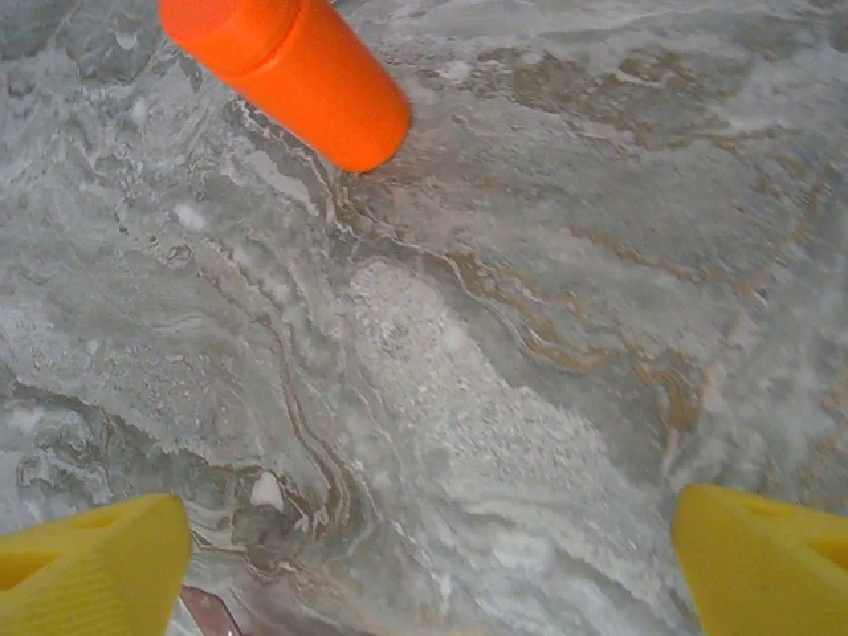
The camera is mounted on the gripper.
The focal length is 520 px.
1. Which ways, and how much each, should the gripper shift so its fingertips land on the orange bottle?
left: 0.05 m, up: 0.08 m and forward: 0.15 m
